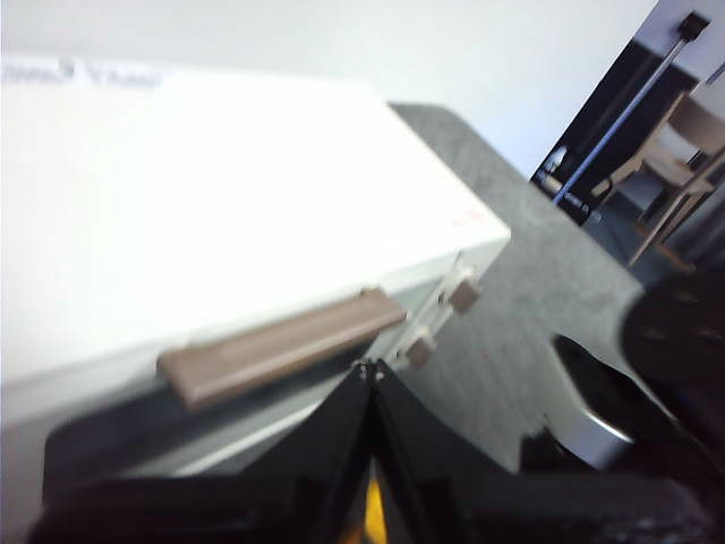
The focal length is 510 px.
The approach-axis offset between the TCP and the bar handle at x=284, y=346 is 116 millimetres.
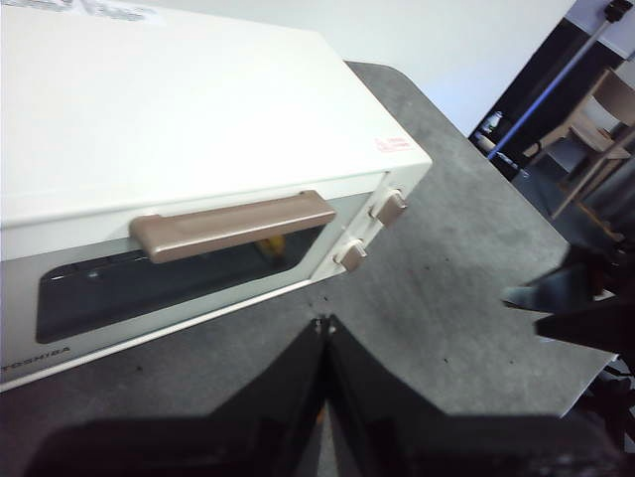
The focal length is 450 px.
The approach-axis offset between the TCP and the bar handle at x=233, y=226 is 151 millimetres.
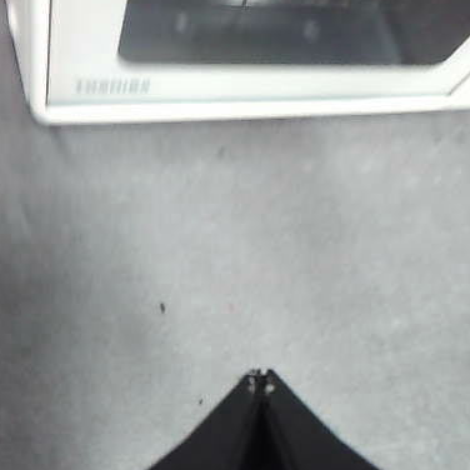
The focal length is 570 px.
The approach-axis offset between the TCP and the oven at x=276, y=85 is 268 millimetres.
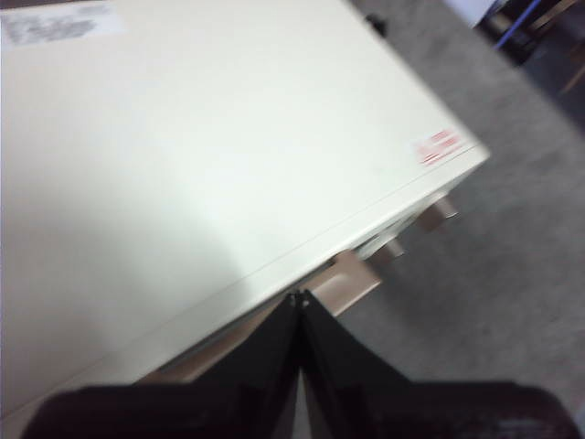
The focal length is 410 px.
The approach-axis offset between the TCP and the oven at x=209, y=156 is 117 millimetres.
